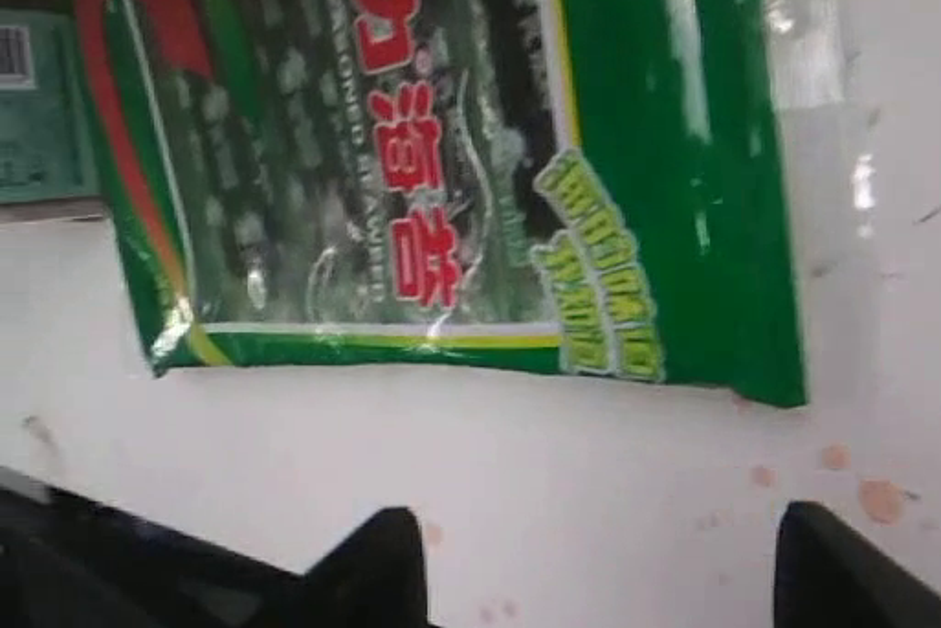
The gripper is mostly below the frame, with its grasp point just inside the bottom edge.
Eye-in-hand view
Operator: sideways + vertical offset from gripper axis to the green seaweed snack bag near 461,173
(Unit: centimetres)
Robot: The gripper should go 3.1 cm left and 4.1 cm up.
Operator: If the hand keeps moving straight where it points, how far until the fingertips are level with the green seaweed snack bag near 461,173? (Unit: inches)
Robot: 5.1 in from the fingertips.
